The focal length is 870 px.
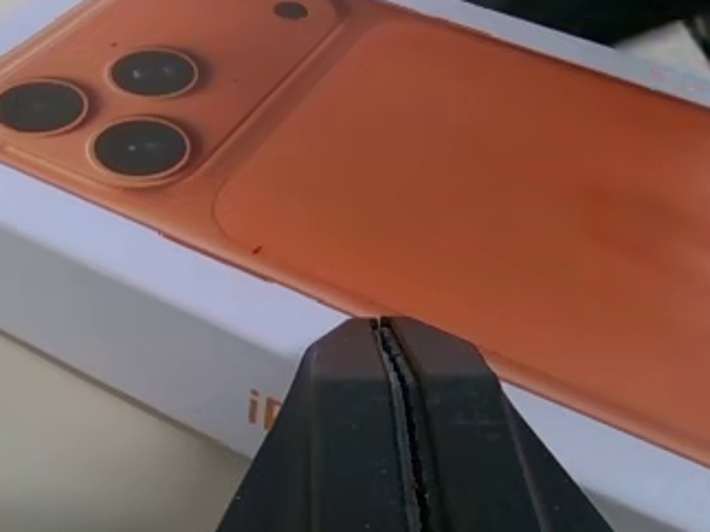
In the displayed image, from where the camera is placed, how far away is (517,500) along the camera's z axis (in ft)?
0.214

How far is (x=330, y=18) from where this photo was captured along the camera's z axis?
16.7cm

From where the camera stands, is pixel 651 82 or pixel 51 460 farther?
pixel 651 82

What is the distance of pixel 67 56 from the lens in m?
0.148

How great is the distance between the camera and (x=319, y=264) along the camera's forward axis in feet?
0.389

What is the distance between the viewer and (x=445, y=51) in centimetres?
16.2

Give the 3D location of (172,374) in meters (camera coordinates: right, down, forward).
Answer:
(-0.026, 0.016, 0.123)

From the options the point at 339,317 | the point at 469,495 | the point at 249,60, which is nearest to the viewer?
the point at 469,495

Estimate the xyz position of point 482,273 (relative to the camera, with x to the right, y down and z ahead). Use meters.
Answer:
(0.017, 0.001, 0.120)

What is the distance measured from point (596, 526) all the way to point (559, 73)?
0.360ft

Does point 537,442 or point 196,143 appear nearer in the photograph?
point 537,442

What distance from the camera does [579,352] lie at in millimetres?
113

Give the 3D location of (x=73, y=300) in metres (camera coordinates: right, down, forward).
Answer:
(-0.041, 0.005, 0.123)

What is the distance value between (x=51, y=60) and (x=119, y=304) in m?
0.054

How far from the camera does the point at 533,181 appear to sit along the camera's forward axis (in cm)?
13.8

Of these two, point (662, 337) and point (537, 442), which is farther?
point (662, 337)

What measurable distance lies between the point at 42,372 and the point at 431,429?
8.5cm

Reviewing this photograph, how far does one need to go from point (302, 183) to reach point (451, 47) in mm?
51

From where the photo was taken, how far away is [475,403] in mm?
74

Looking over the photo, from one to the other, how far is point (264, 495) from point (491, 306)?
0.182ft

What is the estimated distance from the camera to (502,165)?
0.457 feet

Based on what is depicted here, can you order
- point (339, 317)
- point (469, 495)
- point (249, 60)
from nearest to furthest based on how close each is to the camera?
1. point (469, 495)
2. point (339, 317)
3. point (249, 60)

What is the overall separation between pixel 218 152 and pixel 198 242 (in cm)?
2.1
